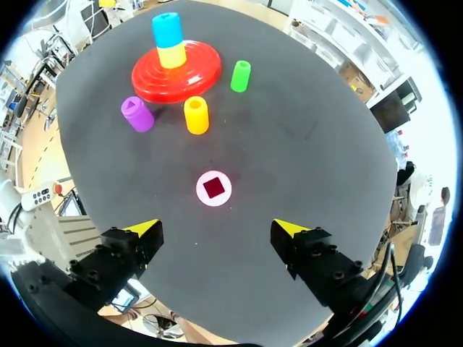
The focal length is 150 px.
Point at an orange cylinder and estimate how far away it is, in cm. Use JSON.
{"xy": [196, 115], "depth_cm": 16.9}
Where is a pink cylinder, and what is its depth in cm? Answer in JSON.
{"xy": [215, 188], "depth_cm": 14.6}
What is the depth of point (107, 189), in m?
0.190
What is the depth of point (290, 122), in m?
0.231
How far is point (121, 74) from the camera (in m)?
0.236
